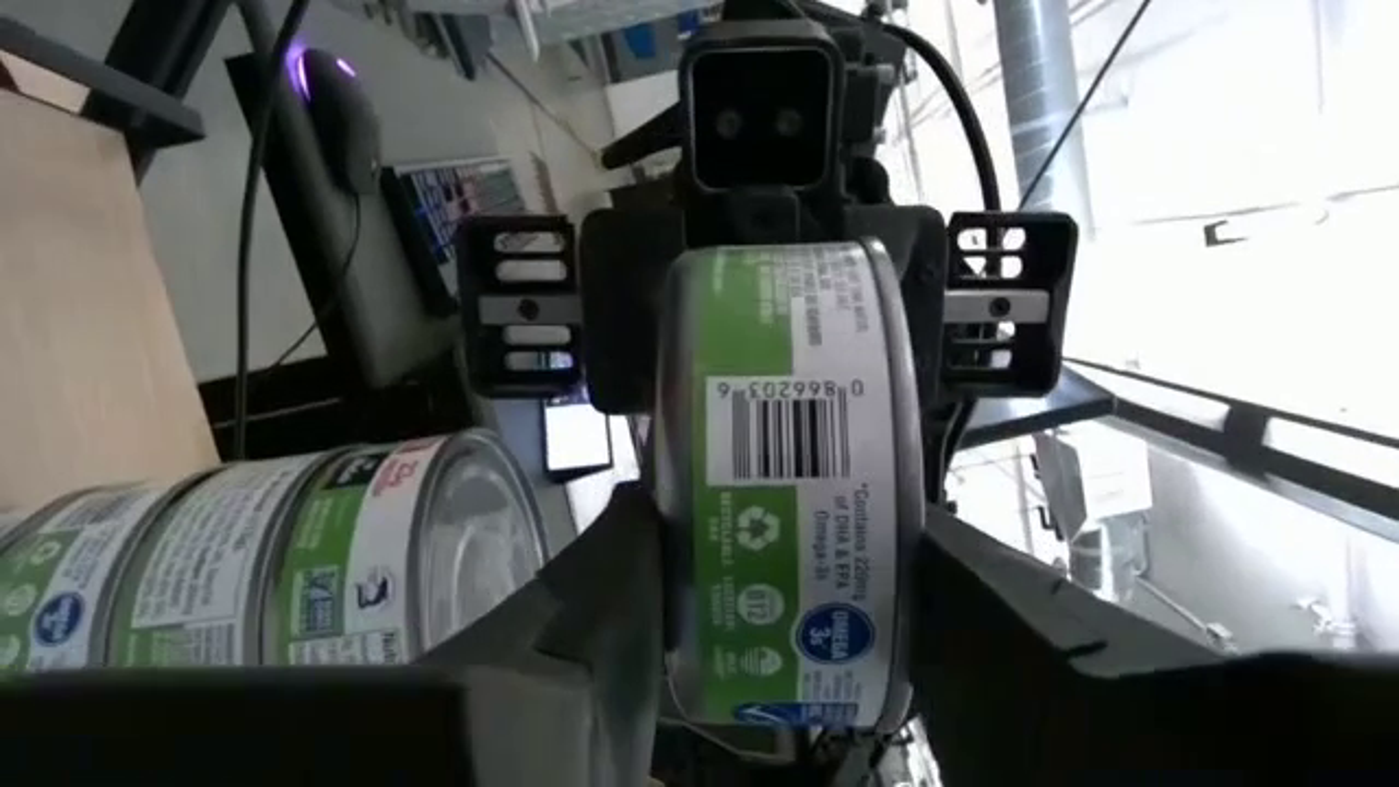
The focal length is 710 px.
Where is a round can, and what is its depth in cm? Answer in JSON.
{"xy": [783, 429], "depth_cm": 9.1}
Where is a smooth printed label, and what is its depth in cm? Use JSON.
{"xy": [342, 580], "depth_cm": 13.2}
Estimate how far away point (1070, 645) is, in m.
0.060
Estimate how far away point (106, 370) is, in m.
0.254
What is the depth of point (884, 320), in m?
0.097
